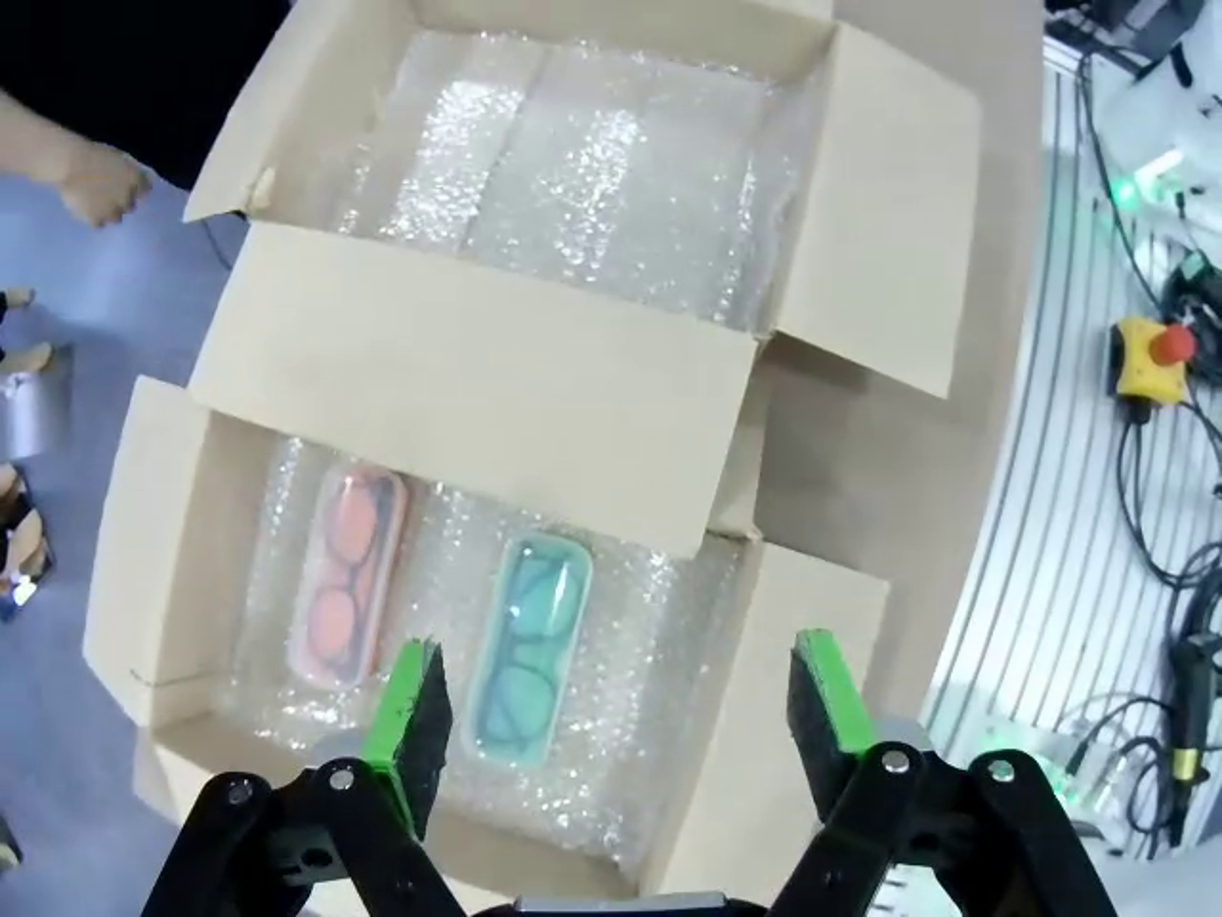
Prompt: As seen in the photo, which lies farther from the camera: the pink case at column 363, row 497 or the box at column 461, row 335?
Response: The pink case, by depth.

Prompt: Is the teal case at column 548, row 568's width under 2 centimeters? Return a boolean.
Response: false

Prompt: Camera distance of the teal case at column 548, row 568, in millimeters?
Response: 440 millimeters from the camera.

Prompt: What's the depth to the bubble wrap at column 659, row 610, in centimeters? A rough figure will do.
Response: Around 47 centimeters.

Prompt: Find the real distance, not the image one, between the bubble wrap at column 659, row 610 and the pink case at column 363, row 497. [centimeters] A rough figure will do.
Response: About 23 centimeters apart.

